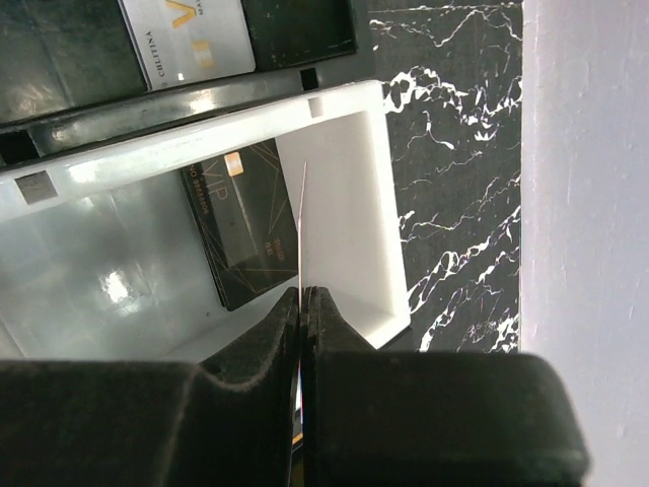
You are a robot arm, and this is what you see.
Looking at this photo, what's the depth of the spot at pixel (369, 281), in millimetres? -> 192 mm
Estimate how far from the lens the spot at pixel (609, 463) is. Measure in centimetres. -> 48.7 cm
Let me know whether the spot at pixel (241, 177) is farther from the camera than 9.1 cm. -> Yes
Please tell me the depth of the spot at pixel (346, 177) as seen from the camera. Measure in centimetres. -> 17.6 cm
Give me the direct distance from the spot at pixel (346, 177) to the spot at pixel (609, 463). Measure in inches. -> 21.6 in
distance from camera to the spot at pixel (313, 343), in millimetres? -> 88 mm
